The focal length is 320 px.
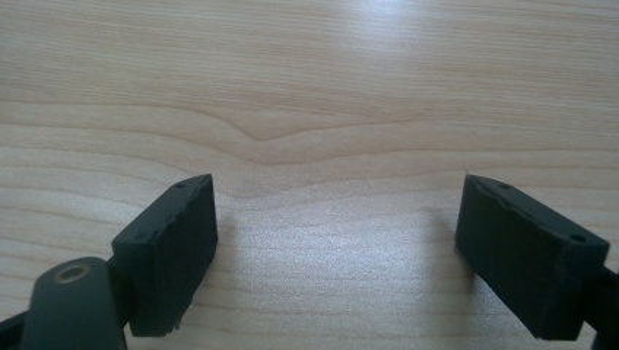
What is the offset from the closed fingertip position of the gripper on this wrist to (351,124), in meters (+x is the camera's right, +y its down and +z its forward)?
(0.008, -0.027, 0.016)

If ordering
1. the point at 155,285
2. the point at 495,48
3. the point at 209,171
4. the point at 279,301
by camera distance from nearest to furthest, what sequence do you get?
1. the point at 155,285
2. the point at 279,301
3. the point at 209,171
4. the point at 495,48

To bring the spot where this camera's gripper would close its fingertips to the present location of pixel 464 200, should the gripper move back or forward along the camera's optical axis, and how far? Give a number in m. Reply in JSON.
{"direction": "back", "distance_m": 0.026}

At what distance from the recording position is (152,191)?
0.11 metres

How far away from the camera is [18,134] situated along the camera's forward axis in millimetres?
126

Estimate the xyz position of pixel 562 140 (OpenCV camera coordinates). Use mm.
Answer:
(101, -14, 126)

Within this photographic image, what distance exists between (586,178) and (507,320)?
6.5 centimetres

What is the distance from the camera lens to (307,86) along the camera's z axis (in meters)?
0.14

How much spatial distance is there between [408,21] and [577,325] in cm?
14.5

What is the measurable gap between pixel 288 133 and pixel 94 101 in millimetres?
85

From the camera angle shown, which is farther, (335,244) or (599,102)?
(599,102)

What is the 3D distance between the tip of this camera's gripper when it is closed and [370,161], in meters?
0.02

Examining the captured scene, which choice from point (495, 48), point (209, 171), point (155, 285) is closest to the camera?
point (155, 285)

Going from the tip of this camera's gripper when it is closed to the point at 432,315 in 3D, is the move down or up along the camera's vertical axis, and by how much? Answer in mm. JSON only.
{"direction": "down", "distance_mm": 36}

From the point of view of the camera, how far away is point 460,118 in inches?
5.14

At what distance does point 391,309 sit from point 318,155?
0.06m

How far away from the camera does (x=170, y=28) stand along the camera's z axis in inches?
6.16

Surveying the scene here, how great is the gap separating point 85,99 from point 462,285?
0.532ft

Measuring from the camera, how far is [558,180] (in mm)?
117

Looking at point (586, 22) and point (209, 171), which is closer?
point (209, 171)

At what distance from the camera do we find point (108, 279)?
5.6 centimetres

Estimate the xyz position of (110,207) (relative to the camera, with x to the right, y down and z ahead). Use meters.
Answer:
(-0.070, 0.012, 0.111)

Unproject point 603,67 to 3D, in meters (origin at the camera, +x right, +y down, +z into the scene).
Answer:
(0.135, -0.049, 0.145)

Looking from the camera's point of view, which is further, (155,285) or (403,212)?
(403,212)

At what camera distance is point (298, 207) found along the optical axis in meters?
0.11

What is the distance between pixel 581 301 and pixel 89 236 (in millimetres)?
135

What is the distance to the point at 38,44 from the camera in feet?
0.50
